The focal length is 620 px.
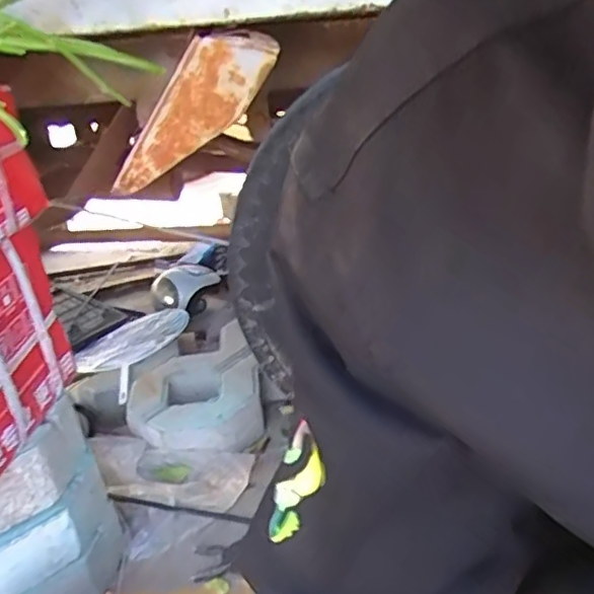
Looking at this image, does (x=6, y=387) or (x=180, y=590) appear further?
(x=180, y=590)

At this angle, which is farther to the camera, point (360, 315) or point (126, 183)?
point (126, 183)

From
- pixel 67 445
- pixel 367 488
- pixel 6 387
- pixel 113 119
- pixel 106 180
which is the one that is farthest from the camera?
pixel 106 180

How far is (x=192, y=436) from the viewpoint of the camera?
87.4cm

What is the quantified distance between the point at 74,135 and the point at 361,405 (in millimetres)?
1525

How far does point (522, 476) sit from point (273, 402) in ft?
2.658

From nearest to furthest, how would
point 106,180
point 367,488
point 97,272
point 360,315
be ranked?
point 360,315
point 367,488
point 106,180
point 97,272

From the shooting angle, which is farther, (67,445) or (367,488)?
(67,445)

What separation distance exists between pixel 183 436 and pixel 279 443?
14.7cm

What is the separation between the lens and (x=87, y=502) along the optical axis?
71.1 cm

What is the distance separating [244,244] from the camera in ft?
2.447

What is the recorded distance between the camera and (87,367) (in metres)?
1.058

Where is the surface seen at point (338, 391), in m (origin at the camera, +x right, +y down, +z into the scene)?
(0.016, 0.038, 0.246)

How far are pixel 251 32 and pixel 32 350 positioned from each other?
0.410 metres

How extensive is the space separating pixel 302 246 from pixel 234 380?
2.440 ft

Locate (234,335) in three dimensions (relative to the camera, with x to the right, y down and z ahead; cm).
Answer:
(-10.8, 6.6, 107.3)

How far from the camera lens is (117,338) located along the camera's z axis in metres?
1.170

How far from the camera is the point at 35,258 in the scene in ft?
2.209

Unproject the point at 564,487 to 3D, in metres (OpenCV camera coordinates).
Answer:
(0.098, 0.070, 0.227)

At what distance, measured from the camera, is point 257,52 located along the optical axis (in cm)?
66.8

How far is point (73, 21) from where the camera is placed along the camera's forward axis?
654 mm

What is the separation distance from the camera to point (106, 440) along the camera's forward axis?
0.900 m

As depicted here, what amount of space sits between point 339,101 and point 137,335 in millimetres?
984
